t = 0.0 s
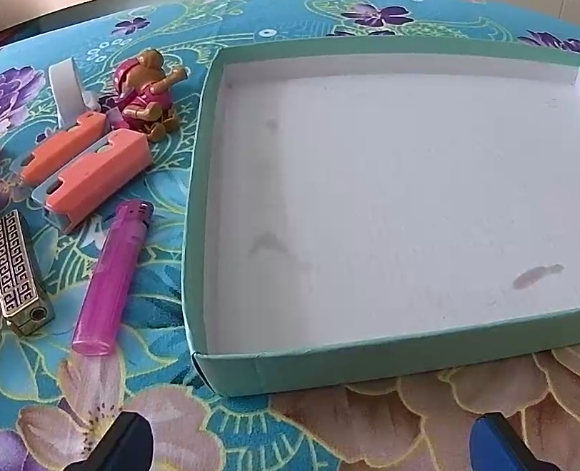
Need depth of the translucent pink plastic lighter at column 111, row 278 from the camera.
178 millimetres.
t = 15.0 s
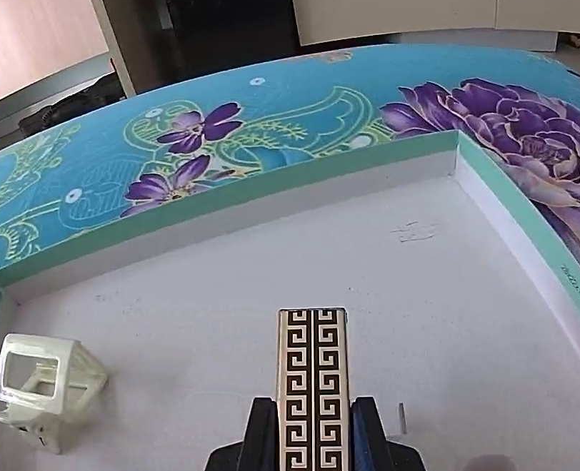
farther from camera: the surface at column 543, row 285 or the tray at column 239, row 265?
The tray at column 239, row 265.
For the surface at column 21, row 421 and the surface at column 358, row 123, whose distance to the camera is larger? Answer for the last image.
The surface at column 358, row 123.
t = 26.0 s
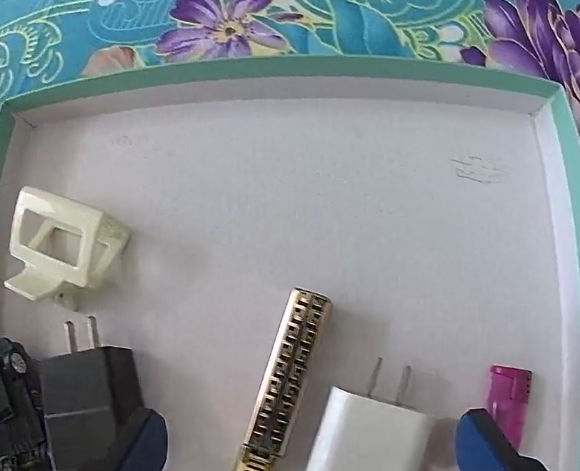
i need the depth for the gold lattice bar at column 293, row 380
160 millimetres.
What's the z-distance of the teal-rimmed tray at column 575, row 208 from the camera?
176 millimetres.
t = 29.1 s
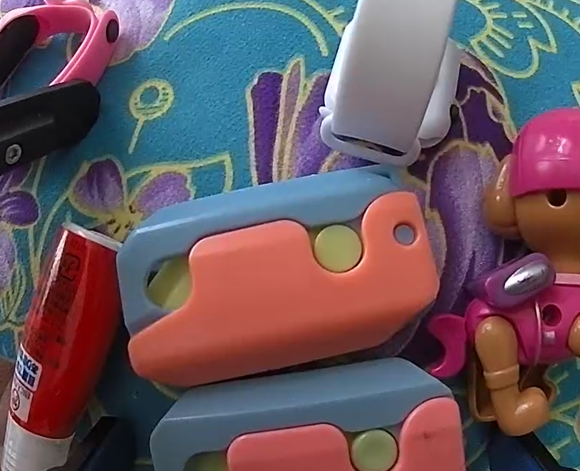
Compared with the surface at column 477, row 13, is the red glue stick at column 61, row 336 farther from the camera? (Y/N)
N.
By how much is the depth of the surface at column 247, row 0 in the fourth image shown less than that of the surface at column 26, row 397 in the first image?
22 millimetres.
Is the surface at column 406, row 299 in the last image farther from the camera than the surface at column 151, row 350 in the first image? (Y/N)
N.
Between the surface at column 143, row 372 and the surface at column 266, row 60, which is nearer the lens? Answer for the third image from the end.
The surface at column 143, row 372.
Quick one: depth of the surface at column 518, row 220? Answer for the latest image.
94 millimetres.
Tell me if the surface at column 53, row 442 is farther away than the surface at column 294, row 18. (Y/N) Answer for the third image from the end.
N.
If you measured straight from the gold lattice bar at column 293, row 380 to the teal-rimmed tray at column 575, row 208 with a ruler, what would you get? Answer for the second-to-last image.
152 millimetres.
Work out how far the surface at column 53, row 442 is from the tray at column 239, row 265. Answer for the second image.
129 millimetres.
